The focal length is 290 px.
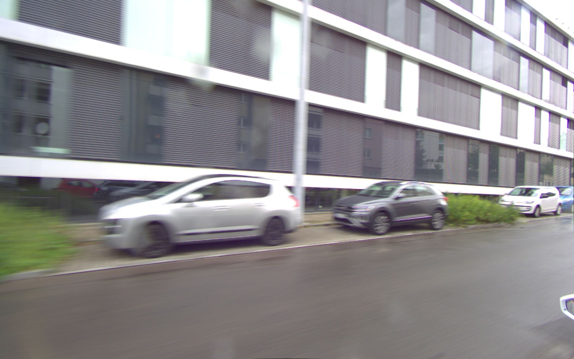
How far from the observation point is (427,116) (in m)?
17.2

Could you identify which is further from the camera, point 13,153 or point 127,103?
point 127,103

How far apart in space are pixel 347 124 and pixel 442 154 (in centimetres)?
793

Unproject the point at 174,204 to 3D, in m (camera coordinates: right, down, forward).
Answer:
(-2.28, 0.44, 5.83)

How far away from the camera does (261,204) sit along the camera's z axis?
6.78 meters

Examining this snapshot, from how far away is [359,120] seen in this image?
15.0m

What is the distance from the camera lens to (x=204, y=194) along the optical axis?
20.3ft

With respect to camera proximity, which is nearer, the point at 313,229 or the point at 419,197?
the point at 313,229

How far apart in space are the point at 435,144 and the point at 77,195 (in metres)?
18.2

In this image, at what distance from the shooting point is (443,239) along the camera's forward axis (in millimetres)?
7749

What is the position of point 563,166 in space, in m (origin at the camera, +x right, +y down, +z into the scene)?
(26.49, -1.40, 28.38)

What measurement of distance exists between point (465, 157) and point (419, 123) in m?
5.56

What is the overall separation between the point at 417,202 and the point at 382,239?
2256mm

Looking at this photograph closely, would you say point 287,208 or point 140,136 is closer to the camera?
point 287,208

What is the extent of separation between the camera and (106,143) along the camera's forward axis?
9459 mm

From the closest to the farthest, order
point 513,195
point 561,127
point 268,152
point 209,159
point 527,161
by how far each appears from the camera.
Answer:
point 209,159
point 268,152
point 513,195
point 527,161
point 561,127

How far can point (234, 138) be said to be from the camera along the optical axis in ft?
38.0

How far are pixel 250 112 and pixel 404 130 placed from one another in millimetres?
9449

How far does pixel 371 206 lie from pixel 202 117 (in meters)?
6.83

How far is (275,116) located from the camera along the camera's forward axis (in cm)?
1255

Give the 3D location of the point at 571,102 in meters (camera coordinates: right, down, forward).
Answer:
(27.85, -7.52, 29.05)

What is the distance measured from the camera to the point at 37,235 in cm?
546

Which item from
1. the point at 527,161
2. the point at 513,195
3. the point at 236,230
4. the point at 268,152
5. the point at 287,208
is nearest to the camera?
the point at 236,230
